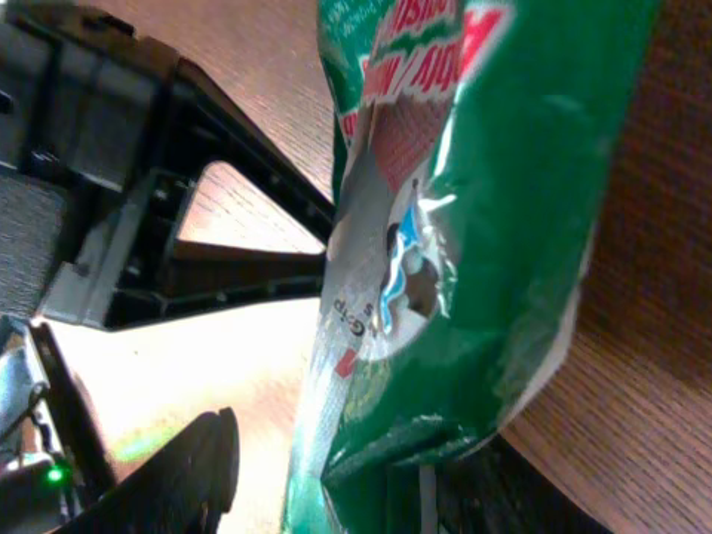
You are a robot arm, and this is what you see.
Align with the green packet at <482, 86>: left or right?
right
